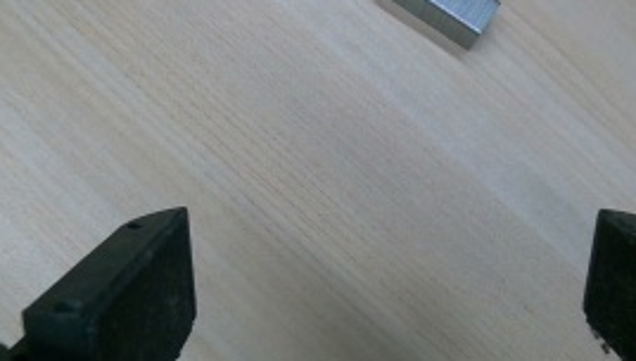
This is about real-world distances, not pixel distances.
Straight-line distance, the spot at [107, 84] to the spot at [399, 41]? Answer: Just about 83 mm.
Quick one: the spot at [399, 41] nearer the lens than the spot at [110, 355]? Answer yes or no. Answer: No
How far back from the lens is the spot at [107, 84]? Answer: Depth: 147 mm.
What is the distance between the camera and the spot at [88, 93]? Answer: 147 mm.
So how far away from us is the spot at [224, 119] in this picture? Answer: The camera is 146 mm from the spot at [224, 119].
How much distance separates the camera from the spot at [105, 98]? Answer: Roughly 147 mm from the viewpoint.
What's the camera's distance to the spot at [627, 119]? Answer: The spot at [627, 119] sits about 148 mm away.
